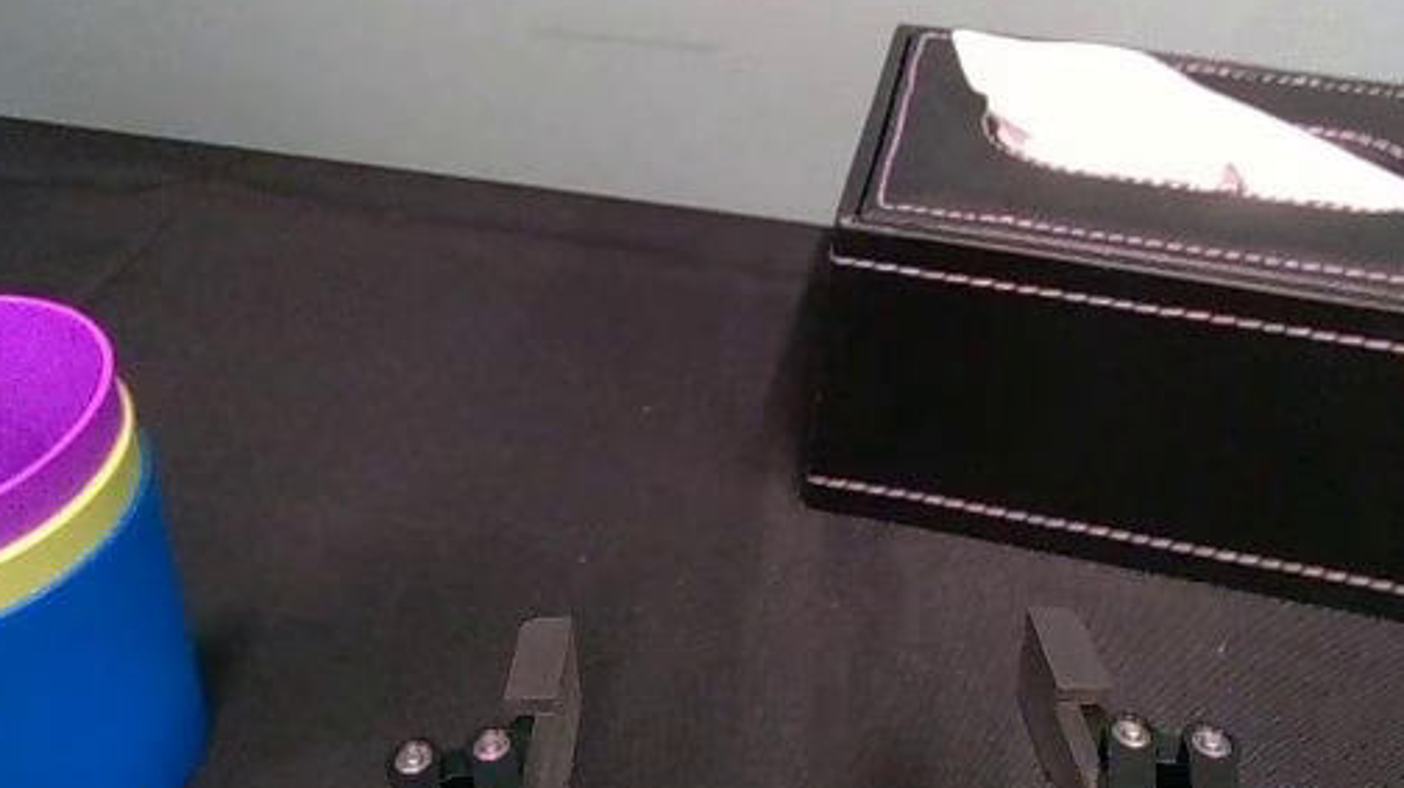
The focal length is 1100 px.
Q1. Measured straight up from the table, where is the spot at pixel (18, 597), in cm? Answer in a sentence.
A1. Its height is 8.4 centimetres.

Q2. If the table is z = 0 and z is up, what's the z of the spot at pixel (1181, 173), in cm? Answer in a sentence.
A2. Its height is 9.6 centimetres.

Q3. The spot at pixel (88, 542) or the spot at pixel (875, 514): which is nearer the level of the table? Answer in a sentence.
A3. The spot at pixel (875, 514) is lower.

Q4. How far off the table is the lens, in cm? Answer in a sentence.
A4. The camera is at 23.0 centimetres.

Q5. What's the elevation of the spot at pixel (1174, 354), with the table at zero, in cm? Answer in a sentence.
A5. It's 7.4 centimetres up.

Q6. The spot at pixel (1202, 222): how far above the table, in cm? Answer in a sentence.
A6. Its height is 9.5 centimetres.

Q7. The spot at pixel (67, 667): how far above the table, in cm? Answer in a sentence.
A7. Its height is 6.2 centimetres.

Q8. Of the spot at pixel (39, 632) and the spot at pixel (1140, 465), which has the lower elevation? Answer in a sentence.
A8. The spot at pixel (1140, 465) is lower.

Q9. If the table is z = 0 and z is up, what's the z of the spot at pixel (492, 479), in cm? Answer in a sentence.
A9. It's 0.0 centimetres up.

